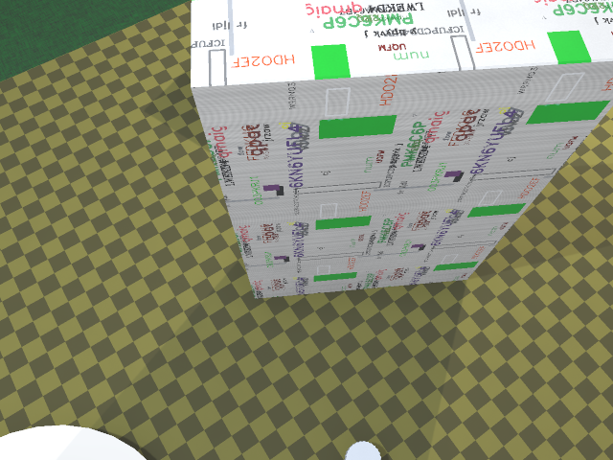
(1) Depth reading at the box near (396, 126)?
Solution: 25.0 cm
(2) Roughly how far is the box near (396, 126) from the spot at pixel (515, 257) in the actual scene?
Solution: 29.9 cm
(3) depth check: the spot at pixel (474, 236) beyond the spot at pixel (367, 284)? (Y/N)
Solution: N
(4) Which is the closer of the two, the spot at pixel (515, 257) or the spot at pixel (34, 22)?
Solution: the spot at pixel (515, 257)
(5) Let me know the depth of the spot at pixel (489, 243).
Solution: 40.3 cm
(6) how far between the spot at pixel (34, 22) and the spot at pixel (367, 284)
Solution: 155.3 cm
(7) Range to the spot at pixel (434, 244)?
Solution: 39.4 cm
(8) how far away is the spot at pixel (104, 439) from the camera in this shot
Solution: 41.1 cm
